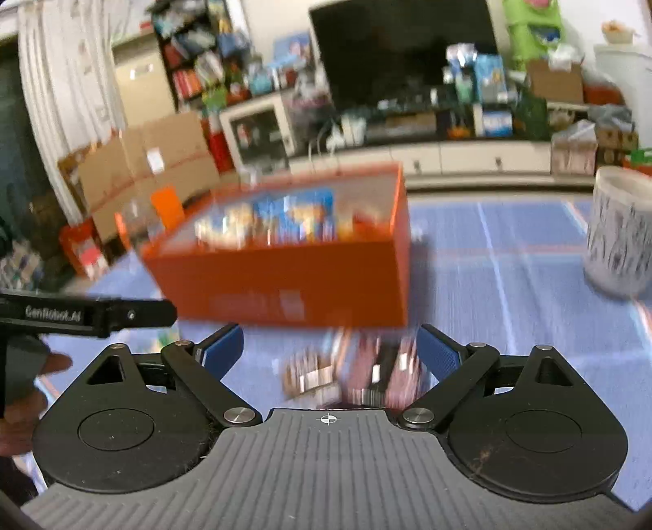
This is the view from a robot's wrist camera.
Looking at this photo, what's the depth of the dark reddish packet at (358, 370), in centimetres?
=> 20.8 centimetres
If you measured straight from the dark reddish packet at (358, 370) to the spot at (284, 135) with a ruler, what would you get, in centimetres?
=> 167.6 centimetres
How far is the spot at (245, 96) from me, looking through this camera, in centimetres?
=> 161.3 centimetres
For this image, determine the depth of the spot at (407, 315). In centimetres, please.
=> 26.4 centimetres
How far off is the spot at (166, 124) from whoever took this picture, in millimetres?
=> 1465 millimetres
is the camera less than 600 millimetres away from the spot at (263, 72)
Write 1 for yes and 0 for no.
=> 0
